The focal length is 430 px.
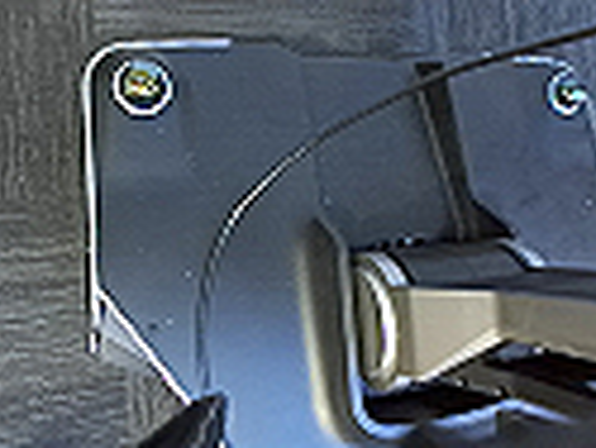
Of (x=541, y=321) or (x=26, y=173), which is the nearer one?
(x=541, y=321)

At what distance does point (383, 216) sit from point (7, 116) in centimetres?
56.1

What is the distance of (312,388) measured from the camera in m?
0.402

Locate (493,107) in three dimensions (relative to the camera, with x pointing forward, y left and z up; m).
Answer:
(0.562, -0.249, 0.149)

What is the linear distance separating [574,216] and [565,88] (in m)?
0.171

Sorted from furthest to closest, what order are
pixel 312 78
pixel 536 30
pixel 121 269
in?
pixel 536 30, pixel 312 78, pixel 121 269

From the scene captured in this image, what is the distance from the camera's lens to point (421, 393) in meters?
0.478

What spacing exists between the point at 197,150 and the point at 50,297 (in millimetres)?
382

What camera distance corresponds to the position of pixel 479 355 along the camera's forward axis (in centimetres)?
29.9

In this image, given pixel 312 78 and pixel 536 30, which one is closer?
pixel 312 78

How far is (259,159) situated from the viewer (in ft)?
1.451

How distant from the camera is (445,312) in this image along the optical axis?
1.021 ft

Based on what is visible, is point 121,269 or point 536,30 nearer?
point 121,269

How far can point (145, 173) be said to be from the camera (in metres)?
0.400

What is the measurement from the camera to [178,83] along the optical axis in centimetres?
42.9

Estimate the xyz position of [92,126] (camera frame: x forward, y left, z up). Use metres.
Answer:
(0.393, 0.193, 0.092)

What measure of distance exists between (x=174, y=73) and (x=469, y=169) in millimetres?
356

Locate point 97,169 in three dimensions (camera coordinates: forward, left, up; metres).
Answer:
(0.388, 0.186, 0.051)

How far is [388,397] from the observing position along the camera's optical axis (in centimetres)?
46.6

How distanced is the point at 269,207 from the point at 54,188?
392mm

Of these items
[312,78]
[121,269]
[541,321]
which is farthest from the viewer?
[312,78]

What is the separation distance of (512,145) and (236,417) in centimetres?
46.3

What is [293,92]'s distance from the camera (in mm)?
473
